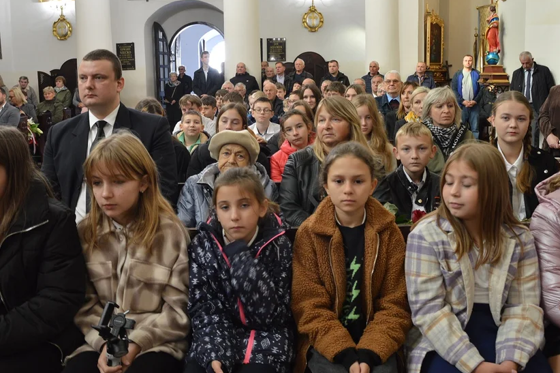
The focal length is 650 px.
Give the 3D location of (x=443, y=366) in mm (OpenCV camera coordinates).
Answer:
(593, 651, 2357)

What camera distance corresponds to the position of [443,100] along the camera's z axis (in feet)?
14.9

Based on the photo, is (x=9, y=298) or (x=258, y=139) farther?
(x=258, y=139)

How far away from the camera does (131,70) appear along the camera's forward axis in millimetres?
17182

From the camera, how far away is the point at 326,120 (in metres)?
3.81

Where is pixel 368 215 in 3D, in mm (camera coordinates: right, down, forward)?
(362, 117, 2662)

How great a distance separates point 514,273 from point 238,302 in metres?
1.06

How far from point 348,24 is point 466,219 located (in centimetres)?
1482

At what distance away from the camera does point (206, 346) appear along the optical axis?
7.76 feet

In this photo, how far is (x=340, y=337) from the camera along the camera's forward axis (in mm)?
2411

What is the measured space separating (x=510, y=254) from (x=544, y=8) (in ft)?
37.4

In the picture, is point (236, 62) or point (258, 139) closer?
point (258, 139)

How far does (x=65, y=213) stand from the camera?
2.53m

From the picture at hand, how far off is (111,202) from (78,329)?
0.52 meters

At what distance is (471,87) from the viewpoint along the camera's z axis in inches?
452

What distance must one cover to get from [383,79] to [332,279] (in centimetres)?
921

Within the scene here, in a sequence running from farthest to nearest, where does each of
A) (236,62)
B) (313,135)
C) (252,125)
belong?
(236,62)
(252,125)
(313,135)

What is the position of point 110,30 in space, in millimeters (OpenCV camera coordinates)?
(-3875, -3571, 14745)

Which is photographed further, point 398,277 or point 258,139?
point 258,139

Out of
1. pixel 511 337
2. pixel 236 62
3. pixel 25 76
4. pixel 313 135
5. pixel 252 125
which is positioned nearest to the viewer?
pixel 511 337

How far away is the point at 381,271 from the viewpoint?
2578mm

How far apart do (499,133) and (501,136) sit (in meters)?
0.02

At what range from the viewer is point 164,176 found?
138 inches
